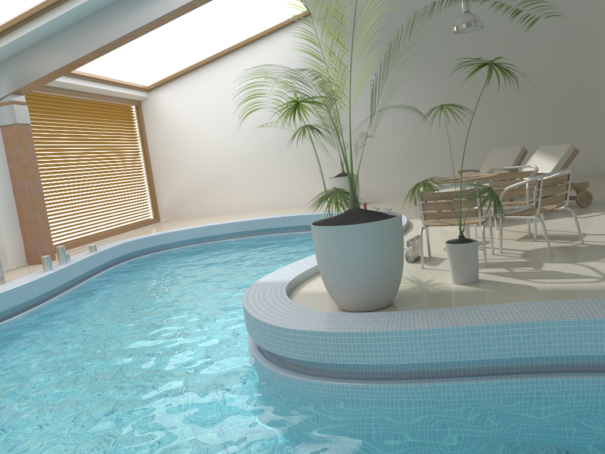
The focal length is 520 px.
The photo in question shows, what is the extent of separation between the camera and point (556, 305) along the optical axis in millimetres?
3076

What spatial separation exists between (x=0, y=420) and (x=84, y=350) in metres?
1.20

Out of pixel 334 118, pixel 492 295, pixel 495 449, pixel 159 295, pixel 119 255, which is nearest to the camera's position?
pixel 495 449

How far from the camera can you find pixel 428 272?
4575 mm

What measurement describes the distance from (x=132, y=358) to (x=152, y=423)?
1234 millimetres

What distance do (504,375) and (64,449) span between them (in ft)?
8.08

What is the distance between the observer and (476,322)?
9.76 ft

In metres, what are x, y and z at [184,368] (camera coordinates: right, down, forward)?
(-0.85, 1.02, 3.76)

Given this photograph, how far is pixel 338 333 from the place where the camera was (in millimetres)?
3126

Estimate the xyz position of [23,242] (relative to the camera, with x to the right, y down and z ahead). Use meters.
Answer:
(-4.40, 0.24, 8.28)

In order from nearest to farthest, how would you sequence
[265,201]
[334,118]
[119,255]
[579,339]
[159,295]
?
[579,339] < [159,295] < [119,255] < [334,118] < [265,201]

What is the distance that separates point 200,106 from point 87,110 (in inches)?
102

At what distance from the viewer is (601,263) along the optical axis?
4151 mm

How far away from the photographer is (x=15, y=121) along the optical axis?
7.97 metres

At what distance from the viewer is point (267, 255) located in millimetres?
7924

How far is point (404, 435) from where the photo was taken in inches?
99.6

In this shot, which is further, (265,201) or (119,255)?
(265,201)

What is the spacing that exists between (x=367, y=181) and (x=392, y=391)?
9.24 metres

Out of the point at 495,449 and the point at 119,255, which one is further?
the point at 119,255

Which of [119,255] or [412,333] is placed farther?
[119,255]

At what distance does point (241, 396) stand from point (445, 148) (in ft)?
31.0

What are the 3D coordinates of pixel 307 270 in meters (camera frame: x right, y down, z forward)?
(0.05, 0.41, 4.94)

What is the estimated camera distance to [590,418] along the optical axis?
2473 mm
